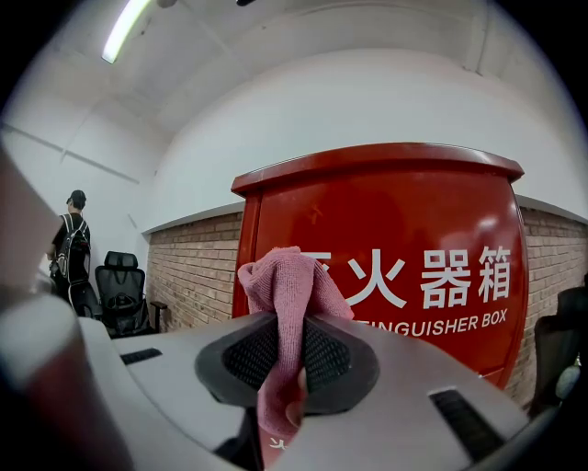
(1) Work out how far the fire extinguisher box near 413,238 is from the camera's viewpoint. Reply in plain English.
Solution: The depth is 0.085 m.
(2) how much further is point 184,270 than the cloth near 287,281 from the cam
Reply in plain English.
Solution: Looks like 0.819 m.
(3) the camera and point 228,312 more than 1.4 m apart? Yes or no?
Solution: no
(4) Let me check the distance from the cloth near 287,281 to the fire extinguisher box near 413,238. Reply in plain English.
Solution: Roughly 0.100 m.
